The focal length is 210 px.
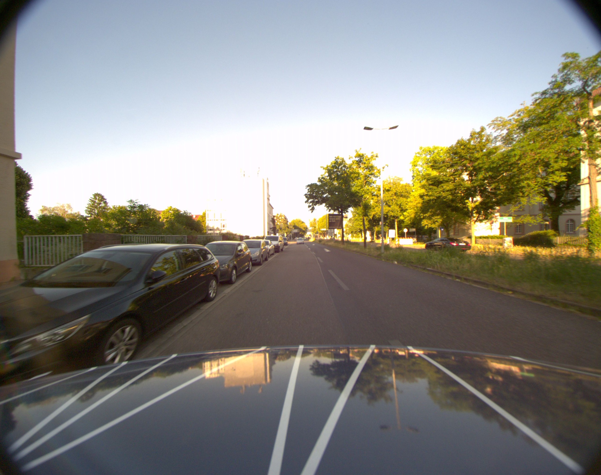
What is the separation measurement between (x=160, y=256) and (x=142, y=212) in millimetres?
30237

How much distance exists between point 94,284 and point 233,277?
373cm

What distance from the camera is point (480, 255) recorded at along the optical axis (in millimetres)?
9189

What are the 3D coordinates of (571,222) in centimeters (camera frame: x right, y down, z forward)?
(4261, -277, 3335)

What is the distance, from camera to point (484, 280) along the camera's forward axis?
20.1 ft

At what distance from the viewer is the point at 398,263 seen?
10.7m

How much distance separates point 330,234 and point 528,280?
41.8m

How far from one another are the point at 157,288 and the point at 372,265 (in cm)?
988

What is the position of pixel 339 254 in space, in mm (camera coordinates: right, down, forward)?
(3397, 1254, 18775)

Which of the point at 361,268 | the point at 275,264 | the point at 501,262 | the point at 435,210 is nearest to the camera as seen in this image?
the point at 501,262

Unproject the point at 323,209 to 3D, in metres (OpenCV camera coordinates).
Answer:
(3.02, -4.16, 28.75)

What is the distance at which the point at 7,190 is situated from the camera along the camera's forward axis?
23.0 feet

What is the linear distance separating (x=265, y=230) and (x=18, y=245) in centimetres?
6515

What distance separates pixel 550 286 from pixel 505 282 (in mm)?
856

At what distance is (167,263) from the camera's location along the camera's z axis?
3.91 m

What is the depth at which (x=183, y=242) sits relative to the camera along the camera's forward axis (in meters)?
13.4

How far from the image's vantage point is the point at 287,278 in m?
8.62

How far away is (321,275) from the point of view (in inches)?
353

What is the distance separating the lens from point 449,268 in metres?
7.61

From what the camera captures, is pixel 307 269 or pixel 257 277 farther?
pixel 307 269

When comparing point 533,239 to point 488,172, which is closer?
point 488,172

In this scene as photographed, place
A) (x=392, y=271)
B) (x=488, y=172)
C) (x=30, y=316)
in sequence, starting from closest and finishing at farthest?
(x=30, y=316), (x=392, y=271), (x=488, y=172)
